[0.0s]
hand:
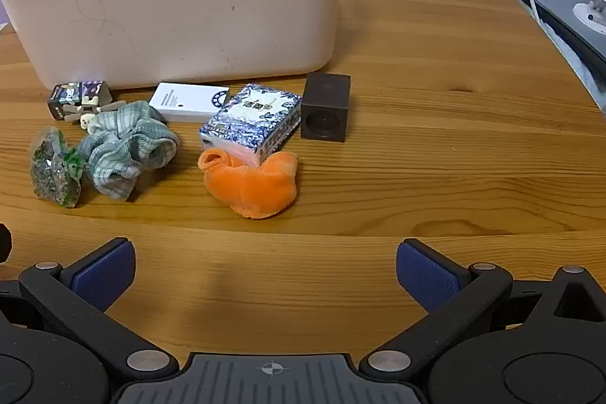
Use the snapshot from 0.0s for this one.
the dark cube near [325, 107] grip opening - 0.031 m
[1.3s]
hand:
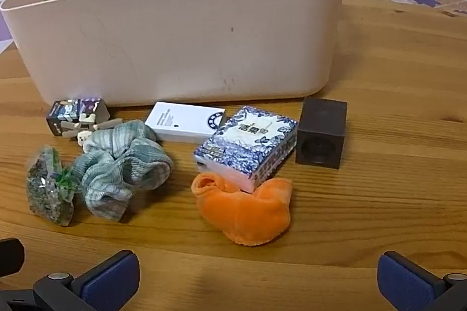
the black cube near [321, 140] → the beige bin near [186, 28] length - 0.120 m
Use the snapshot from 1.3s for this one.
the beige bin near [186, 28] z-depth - 0.240 m
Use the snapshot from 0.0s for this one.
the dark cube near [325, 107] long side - 0.048 m
